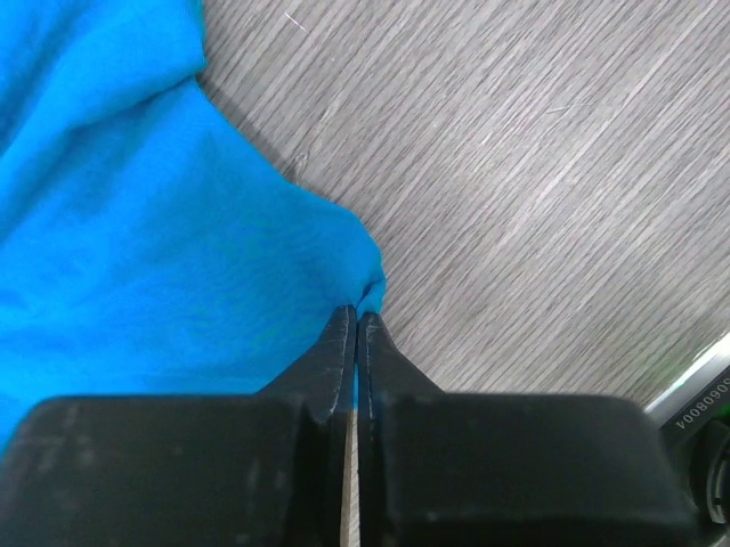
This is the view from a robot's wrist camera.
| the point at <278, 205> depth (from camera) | 0.14 m. |
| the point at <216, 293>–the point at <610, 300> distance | 0.13 m. |
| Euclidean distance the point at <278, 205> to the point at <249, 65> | 0.04 m. |
